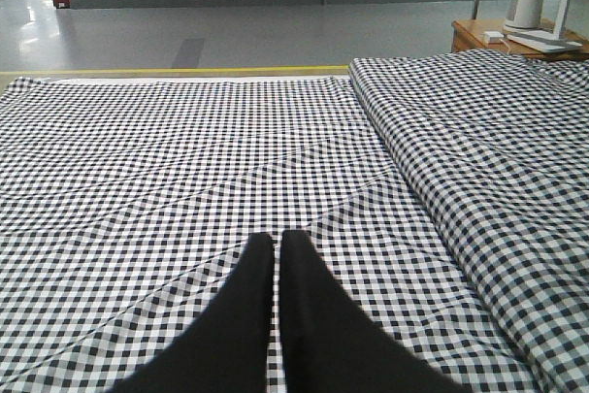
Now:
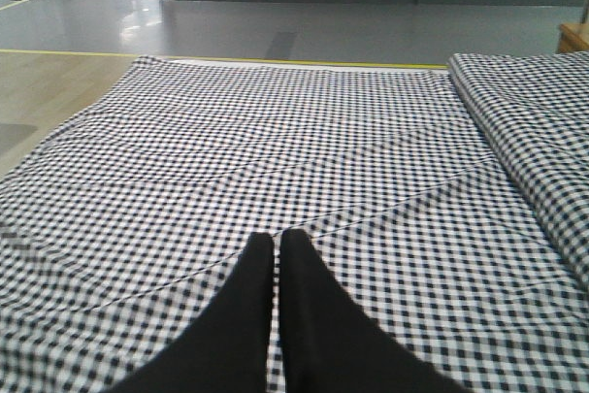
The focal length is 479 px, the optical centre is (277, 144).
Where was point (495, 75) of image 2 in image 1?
[392, 79]
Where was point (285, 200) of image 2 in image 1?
[177, 239]
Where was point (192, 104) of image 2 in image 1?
[75, 131]
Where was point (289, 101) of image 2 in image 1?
[186, 120]
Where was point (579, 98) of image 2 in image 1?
[472, 99]
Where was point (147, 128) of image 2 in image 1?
[18, 166]
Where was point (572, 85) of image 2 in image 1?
[465, 86]
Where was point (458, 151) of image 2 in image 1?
[360, 163]
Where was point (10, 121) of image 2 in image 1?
out of view
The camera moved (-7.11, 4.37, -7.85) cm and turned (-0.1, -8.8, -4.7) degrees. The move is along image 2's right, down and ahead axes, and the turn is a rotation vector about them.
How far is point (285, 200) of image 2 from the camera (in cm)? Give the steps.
Same point in image 1: (177, 239)
Lens distortion: small
With the camera's turn undone = (177, 239) rotated by (0.1, 8.8, 4.7) degrees = (245, 231)
Shift in x = 245 - 285 = -40 px
Pixels from centre = 245 - 277 = -32 px
Depth = (focal length × move right - pixels from centre × move ahead) / shift = (479 × (-7.11) - (-32) × (-7.85)) / (-40) = (-3405.69 - 251.2) / (-40) = -3656.89 / (-40) = 91.4 cm
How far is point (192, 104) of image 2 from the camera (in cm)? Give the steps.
Same point in image 1: (75, 131)
Lens distortion: small
With the camera's turn undone = (75, 131) rotated by (0.1, 8.8, 4.7) degrees = (159, 118)
Shift in x = 159 - 192 = -33 px
Pixels from centre = 159 - 277 = -118 px
Depth = (focal length × move right - pixels from centre × move ahead) / shift = (479 × (-7.11) - (-118) × (-7.85)) / (-33) = (-3405.69 - 926.3) / (-33) = -4331.99 / (-33) = 131.3 cm
